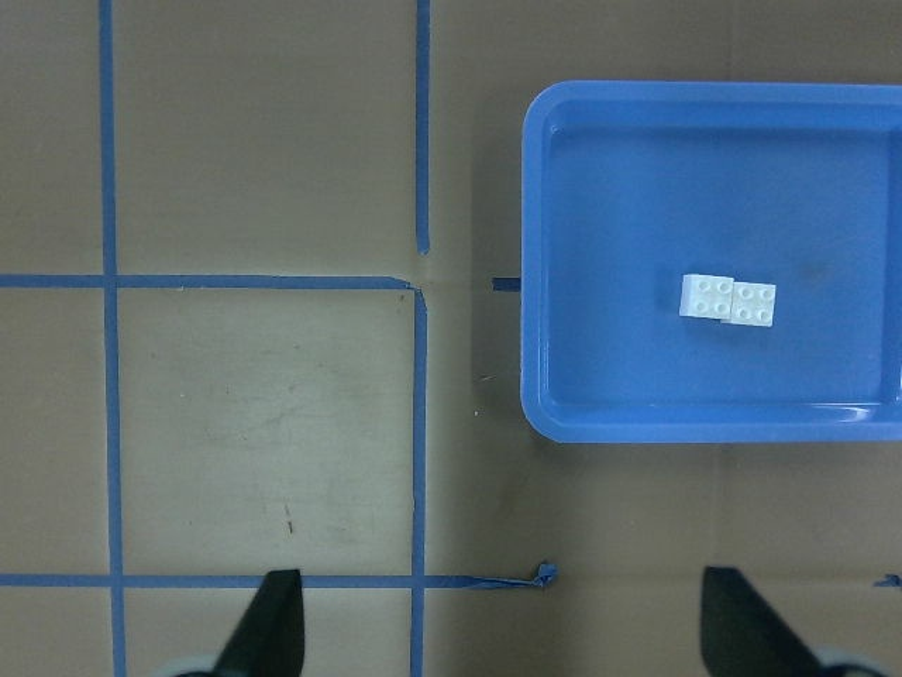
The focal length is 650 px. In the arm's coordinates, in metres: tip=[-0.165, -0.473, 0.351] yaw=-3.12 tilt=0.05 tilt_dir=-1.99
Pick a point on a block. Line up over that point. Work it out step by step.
Block: at (706, 296)
Where the gripper would land: (462, 384)
Offset right in the picture ≈ 0.185 m
Offset up in the picture ≈ 0.067 m
Picture right, in the arm's axes = (cos(yaw), sin(yaw)) = (cos(-3.12), sin(-3.12)) = (-1.000, -0.022)
Picture up, in the arm's axes = (-sin(yaw), cos(yaw)) = (0.022, -1.000)
Move = offset right × picture right + offset up × picture up = 0.185 × (-1.000, -0.022) + 0.067 × (0.022, -1.000) = (-0.184, -0.071) m
New position = tip + move = (-0.165, -0.473) + (-0.184, -0.071) = (-0.349, -0.544) m
Distance to move = √((-0.184)² + (-0.071)²) = 0.197 m
Lined up to begin with (within 0.02 m)? 0.197 ≥ 0.02, so no
